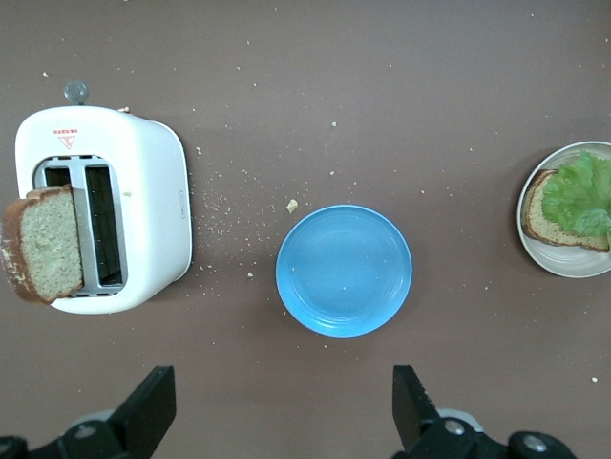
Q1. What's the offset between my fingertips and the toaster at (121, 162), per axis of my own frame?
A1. left by 18.0 centimeters, up by 11.6 centimeters, forward by 22.1 centimeters

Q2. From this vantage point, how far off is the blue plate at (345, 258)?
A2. 55.2 centimeters

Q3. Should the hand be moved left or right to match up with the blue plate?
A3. right

